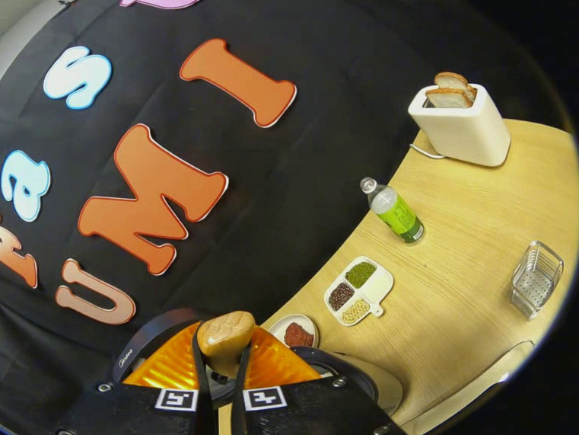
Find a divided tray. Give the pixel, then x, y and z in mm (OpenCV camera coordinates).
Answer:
(358, 289), at (172, 187, 540)

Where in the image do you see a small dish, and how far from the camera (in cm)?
(295, 331), 60.4 cm

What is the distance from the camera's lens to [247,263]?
27.25 inches

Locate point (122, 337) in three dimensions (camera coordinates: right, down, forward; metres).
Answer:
(-0.615, 0.558, 0.685)

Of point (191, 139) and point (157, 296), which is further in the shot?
point (157, 296)

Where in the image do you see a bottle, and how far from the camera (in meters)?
(394, 212), 0.438 meters

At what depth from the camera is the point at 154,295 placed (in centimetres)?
65.3

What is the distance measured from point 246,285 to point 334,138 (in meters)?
0.55

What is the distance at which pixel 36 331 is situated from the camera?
1.773 feet

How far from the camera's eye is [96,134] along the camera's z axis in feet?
1.45

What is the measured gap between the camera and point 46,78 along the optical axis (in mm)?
312

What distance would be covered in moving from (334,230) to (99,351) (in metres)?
1.14

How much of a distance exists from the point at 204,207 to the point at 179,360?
0.55m

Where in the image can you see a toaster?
(460, 124)

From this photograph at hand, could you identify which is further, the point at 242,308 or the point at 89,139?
the point at 242,308

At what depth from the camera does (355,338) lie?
0.46m

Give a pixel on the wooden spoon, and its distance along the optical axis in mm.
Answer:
[225,336], 101 mm

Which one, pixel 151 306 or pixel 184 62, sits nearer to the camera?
pixel 184 62

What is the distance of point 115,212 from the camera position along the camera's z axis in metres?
0.53

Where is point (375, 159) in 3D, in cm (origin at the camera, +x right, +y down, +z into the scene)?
(26.4, -18.6, 67.7)

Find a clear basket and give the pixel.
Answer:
(536, 277)

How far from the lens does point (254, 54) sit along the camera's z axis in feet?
1.61

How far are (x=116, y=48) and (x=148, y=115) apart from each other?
0.883 feet
